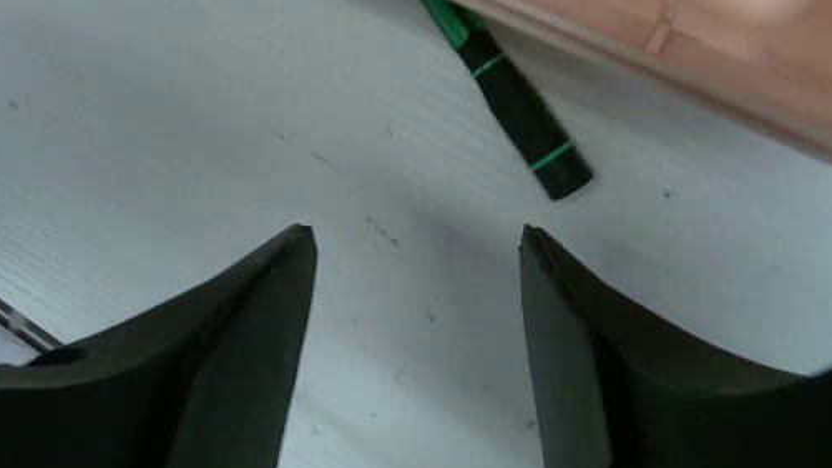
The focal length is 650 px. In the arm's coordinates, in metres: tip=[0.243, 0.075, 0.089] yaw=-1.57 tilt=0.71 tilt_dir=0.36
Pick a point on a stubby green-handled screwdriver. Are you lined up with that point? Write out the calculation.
Stubby green-handled screwdriver: pixel (522, 113)
Where the gripper would land if lowered straight down: (493, 167)
Error right in the picture: about 0.010 m
Error up in the picture: about 0.020 m
Picture right, in the arm's axes = (cos(yaw), sin(yaw)) = (cos(-1.57), sin(-1.57)) = (0.001, -1.000)
Picture up, in the arm's axes = (-sin(yaw), cos(yaw)) = (1.000, 0.001)
Move = error right * picture right + error up * picture up = 0.010 * (0.001, -1.000) + 0.020 * (1.000, 0.001) = (0.020, -0.010) m
New position = tip + move = (0.243, 0.075) + (0.020, -0.010) = (0.263, 0.065) m
Distance to move = sqrt(0.020^2 + (-0.010)^2) = 0.022 m
Lined up (within 0.02 m)? 0.022 >= 0.02, so no
